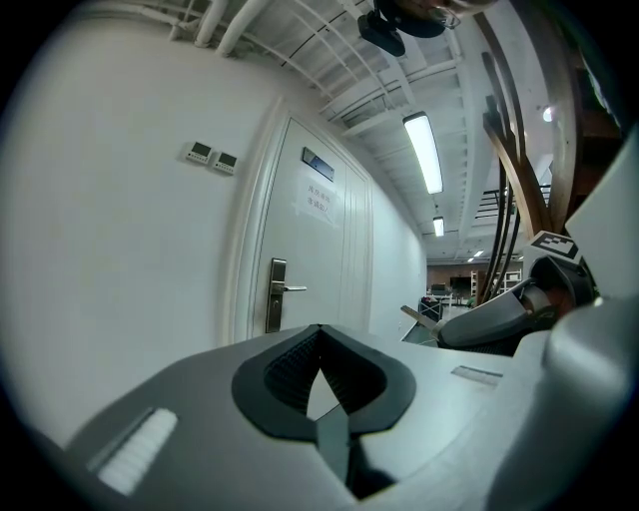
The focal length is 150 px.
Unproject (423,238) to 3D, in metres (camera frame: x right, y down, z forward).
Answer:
(2.713, -0.379, 3.497)

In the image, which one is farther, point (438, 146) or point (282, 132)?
point (438, 146)

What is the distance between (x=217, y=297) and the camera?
0.458 meters

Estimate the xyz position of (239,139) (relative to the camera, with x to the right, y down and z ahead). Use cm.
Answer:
(-34.4, -48.4, 51.0)

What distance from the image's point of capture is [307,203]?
2.576 feet

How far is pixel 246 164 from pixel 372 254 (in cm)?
109.5

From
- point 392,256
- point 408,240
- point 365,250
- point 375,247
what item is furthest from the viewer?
point 408,240

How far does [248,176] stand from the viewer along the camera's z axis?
1.798ft

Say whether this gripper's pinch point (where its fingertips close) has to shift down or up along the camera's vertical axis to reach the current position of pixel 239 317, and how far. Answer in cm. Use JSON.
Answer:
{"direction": "down", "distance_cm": 19.1}

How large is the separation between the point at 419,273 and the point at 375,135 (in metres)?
3.039

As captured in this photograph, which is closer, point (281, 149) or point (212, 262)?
point (212, 262)

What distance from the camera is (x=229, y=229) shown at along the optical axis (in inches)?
19.71

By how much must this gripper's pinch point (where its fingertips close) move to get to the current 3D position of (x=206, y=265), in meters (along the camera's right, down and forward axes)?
(-0.391, -0.008, 0.329)

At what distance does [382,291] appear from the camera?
1456 mm

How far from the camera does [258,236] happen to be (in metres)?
0.585

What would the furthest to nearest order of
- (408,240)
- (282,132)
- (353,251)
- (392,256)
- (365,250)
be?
(408,240)
(392,256)
(365,250)
(353,251)
(282,132)

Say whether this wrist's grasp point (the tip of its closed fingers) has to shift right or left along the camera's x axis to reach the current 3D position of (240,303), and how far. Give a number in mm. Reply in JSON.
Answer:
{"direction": "left", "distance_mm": 304}

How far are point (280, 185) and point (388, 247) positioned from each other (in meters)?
1.380

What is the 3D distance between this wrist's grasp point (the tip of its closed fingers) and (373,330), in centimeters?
147.3

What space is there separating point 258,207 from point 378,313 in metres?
1.413

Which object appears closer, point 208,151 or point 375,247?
point 208,151

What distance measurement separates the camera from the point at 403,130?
43.78 inches

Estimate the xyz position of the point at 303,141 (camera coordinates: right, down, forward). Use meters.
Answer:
(-0.101, -0.663, 0.778)

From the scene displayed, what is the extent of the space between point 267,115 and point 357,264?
1.105 m

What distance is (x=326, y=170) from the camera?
91.2cm

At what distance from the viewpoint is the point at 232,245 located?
50.4cm

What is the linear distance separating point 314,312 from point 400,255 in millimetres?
1676
